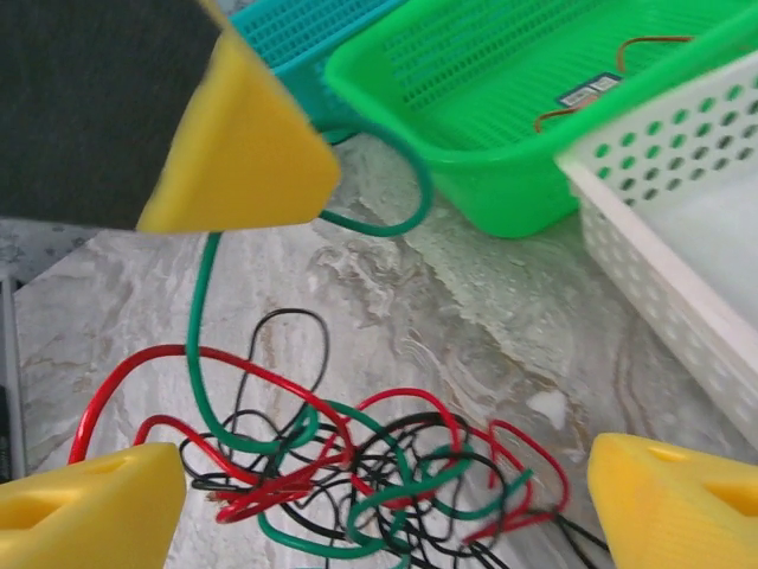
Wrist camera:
Which horizontal direction in the frame leads the green basket located at column 458, row 76 to the white basket located at column 665, row 180?
Answer: right
The small label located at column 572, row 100 stays put; if you carried the green basket located at column 458, row 76 there, would you move it right or left across the image?
Answer: right
The green basket located at column 458, row 76 stays put while the white basket located at column 665, row 180 is moved to it. Is that move closer to the camera or farther from the camera?
Answer: farther
